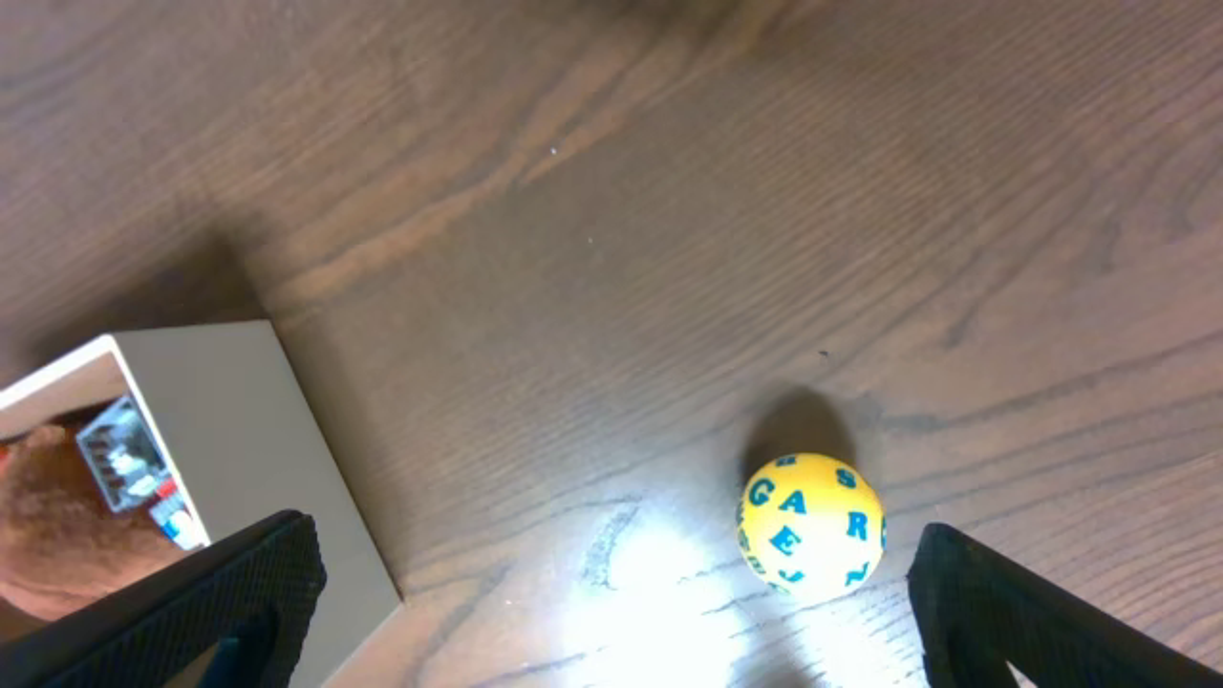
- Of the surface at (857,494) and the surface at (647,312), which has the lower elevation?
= surface at (647,312)
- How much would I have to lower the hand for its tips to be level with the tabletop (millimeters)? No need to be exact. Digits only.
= 236
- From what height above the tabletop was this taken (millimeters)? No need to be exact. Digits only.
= 327
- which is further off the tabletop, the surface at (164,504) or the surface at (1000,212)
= surface at (164,504)
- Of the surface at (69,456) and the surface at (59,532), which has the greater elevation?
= surface at (59,532)
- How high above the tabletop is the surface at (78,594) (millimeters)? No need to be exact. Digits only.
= 84
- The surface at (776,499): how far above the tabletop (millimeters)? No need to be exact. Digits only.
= 55
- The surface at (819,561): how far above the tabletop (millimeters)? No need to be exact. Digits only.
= 65
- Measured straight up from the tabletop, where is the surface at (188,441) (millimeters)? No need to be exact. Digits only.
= 90
